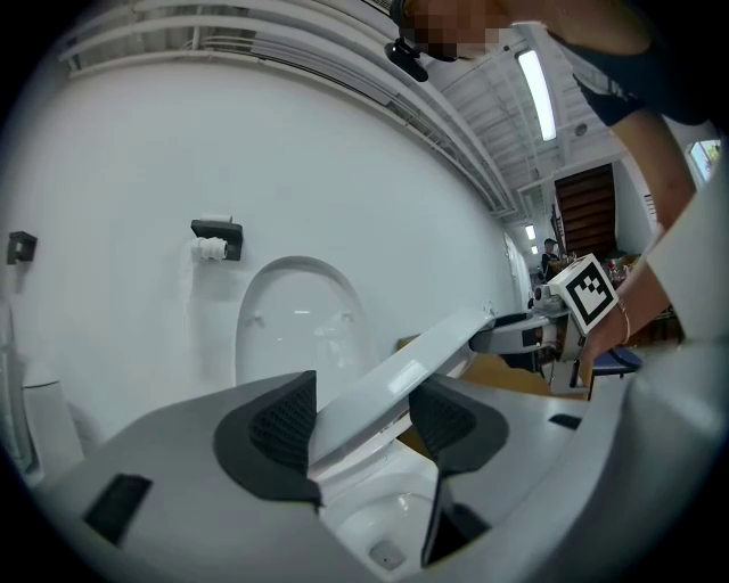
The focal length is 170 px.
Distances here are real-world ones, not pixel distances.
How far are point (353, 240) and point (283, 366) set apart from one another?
2.113 ft

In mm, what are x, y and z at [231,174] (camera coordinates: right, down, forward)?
(-549, -481, 523)

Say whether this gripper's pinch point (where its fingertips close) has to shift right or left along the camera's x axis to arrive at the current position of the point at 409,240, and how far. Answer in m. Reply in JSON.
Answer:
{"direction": "right", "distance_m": 0.280}

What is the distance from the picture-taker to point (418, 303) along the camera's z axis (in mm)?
1044

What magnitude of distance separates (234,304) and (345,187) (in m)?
0.78

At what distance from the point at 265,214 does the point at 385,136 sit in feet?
4.26

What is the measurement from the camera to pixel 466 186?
2.11 m

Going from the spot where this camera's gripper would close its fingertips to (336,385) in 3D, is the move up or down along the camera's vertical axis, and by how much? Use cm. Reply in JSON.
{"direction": "down", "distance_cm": 19.8}

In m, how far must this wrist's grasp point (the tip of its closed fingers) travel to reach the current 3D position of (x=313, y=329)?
0.37

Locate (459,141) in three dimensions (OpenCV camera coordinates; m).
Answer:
(1.007, -1.604, 1.363)

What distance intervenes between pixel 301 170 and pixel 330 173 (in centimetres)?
16.5

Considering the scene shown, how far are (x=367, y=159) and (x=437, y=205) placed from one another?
78.8cm

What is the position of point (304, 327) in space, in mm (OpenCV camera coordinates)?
(-157, 94, 429)

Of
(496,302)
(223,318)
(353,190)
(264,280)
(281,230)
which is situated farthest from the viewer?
(496,302)

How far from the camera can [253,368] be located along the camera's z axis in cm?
31.9

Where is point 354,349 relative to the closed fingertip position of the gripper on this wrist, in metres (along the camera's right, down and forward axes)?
(-0.039, 0.115, 0.379)

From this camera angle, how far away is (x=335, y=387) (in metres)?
0.42

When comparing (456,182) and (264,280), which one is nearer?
(264,280)

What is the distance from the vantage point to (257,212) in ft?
1.91

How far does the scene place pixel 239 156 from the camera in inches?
21.30

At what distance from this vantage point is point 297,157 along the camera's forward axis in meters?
0.71

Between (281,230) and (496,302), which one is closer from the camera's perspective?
(281,230)

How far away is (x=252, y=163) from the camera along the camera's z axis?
57.4 cm

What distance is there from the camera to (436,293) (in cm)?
118.0

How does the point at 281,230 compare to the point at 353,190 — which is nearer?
the point at 281,230

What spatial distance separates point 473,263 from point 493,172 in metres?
1.43

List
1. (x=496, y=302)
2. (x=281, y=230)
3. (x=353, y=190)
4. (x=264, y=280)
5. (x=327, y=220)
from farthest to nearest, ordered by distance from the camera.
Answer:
1. (x=496, y=302)
2. (x=353, y=190)
3. (x=327, y=220)
4. (x=281, y=230)
5. (x=264, y=280)
